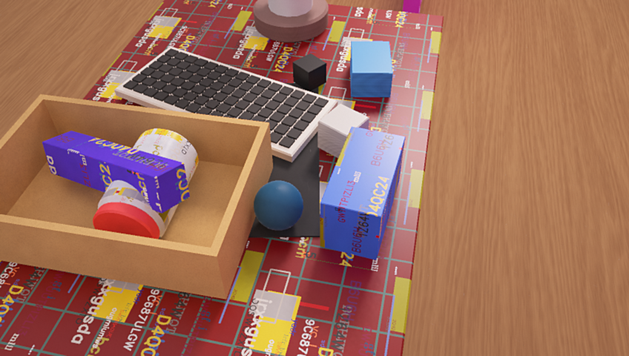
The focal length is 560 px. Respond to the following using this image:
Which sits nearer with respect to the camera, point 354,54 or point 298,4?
point 354,54

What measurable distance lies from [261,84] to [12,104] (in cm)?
140.5

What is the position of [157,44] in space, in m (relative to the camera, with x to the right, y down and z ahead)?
(-0.261, -0.222, 0.935)

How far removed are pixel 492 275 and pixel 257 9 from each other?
2.847ft

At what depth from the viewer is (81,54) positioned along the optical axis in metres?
2.075

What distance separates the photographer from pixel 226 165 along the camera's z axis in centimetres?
72.5

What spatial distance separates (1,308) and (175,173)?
22.9 centimetres

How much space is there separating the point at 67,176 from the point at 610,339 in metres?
1.183

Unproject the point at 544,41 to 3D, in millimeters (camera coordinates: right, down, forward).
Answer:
(861, -513, 2112)

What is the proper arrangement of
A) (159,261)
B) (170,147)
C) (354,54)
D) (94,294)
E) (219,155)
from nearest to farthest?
(159,261) < (94,294) < (170,147) < (219,155) < (354,54)

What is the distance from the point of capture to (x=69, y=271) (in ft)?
2.012

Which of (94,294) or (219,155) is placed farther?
(219,155)

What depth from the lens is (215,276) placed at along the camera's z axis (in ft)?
1.842

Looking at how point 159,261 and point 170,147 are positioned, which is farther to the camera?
point 170,147

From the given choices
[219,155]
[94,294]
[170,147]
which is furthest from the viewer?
[219,155]

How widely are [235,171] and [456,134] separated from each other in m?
1.172

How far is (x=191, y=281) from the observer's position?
578 mm

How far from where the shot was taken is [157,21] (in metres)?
0.985

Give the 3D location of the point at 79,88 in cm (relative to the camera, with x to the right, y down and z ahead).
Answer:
(-80.5, -30.6, 193.0)

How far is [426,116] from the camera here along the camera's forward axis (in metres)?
0.800

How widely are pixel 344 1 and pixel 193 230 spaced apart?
1881 mm

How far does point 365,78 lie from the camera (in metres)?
0.806

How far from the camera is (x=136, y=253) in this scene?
56.0 cm
